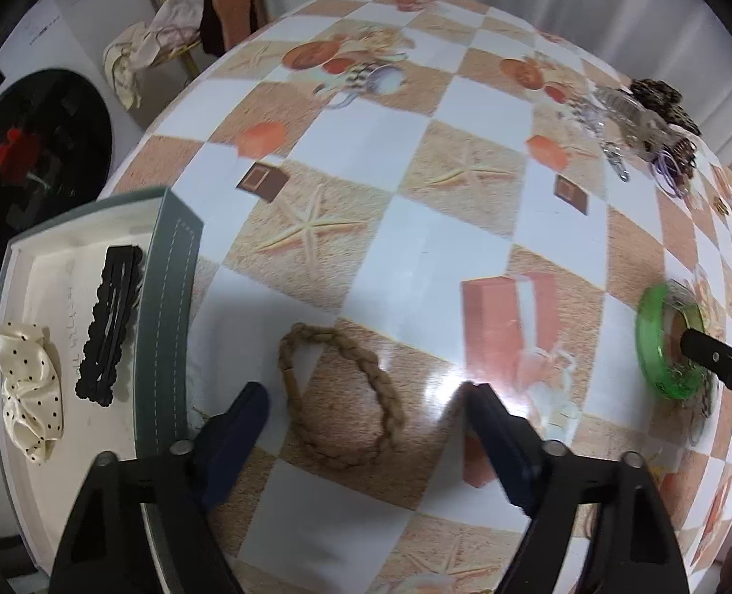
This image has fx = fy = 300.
Q: Find out if the spot at pixel 306,201 is farther than 0.1 m from the camera
1. No
2. Yes
A: 2
Q: What's the depth of the spot at pixel 511,423 in this frame?
1. 0.082 m
2. 0.042 m
A: 1
Q: Which one's further back, the spot at pixel 240,457 or the spot at pixel 229,166?
1. the spot at pixel 240,457
2. the spot at pixel 229,166
A: 2
Q: Is the camera more than 0.3 m away from the spot at pixel 242,140?
1. Yes
2. No
A: 2
Q: Can you tell me whether the spot at pixel 541,350 or the spot at pixel 241,437 is closer to the camera?
1. the spot at pixel 241,437
2. the spot at pixel 541,350
A: 1
Q: How far do you reckon the spot at pixel 229,166 is from the spot at pixel 241,437?
1. 0.142 m
2. 0.073 m
A: 1
